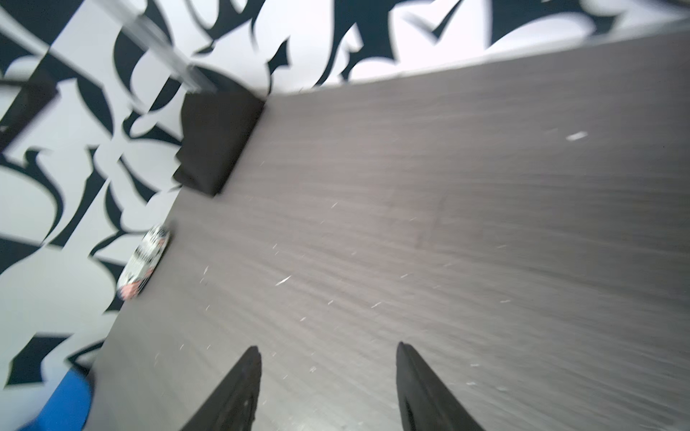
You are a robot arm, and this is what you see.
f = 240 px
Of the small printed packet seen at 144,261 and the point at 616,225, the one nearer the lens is the point at 616,225.
